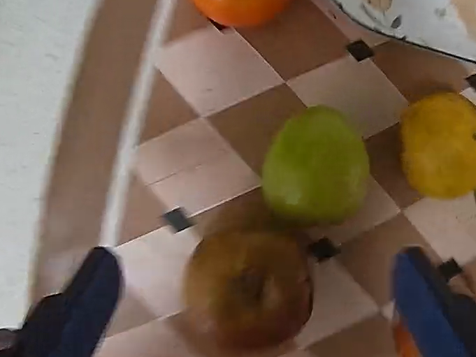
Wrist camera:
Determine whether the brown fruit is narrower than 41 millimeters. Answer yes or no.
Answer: no
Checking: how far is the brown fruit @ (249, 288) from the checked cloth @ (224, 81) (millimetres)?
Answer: Best guess: 118 millimeters.
